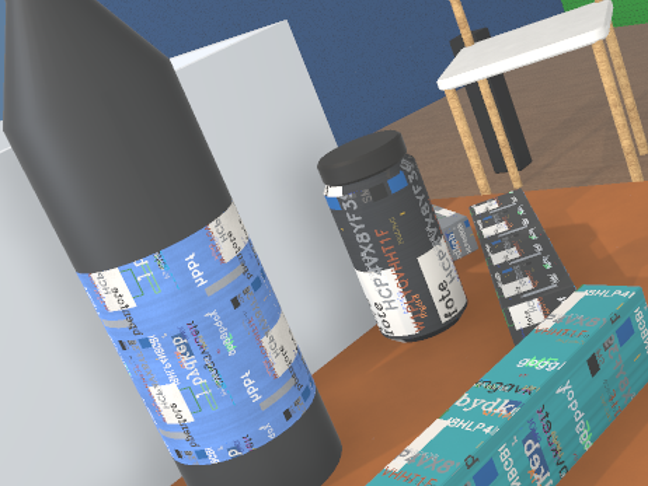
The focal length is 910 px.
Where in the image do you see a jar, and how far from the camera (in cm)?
(393, 237), 57.2 cm

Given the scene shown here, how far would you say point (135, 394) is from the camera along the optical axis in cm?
53.7

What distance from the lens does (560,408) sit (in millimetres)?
411

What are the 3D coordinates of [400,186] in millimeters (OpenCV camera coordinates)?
(48, -35, 567)

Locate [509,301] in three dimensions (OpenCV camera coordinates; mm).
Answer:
(106, 34, 517)

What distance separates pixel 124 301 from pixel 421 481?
0.169 meters

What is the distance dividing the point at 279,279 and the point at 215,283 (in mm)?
159

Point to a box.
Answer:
(507, 443)

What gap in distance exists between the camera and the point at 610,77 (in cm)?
220.5

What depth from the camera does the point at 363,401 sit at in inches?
21.81

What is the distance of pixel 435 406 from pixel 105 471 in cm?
19.3

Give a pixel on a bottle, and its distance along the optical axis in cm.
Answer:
[157,243], 43.1 cm

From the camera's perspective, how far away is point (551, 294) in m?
0.509

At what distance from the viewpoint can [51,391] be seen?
0.505 metres

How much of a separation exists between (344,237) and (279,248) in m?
0.044

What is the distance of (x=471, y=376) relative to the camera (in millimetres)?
531

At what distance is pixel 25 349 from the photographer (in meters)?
0.497
